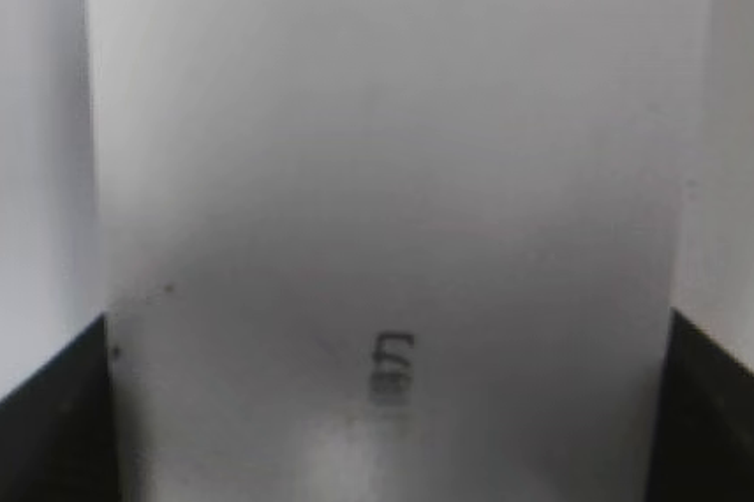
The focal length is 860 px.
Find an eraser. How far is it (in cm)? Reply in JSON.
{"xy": [395, 177], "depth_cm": 8.8}
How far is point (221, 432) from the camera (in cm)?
9.3
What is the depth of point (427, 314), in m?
0.091
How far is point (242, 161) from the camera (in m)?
0.087
